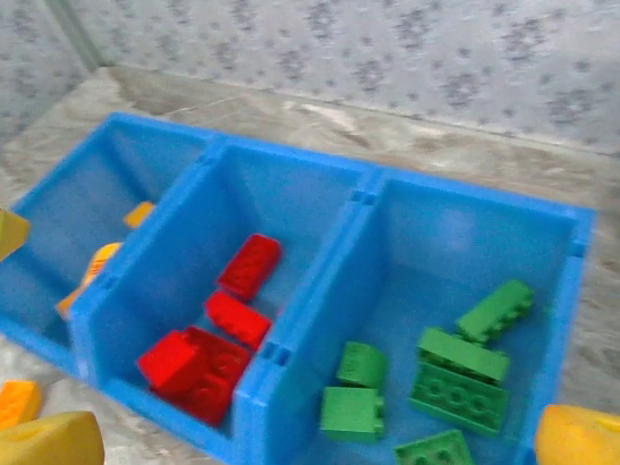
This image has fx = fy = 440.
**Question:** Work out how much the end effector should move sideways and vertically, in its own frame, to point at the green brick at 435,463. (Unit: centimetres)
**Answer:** Right by 8.3 cm, then down by 18.3 cm.

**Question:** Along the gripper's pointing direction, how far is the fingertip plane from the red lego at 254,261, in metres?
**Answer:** 0.321 m.

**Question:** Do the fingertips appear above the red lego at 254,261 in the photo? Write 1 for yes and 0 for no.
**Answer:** 0.

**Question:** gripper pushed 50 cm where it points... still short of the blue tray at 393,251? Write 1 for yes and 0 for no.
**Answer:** 0

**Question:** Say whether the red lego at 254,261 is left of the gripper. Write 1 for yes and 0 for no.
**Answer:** 1

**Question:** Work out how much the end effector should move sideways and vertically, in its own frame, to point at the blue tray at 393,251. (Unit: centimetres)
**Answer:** Right by 7.1 cm, then down by 8.9 cm.

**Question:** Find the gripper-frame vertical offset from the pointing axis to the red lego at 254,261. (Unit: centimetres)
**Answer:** Down by 11.1 cm.

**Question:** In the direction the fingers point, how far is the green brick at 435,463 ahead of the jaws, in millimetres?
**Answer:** 146 mm.

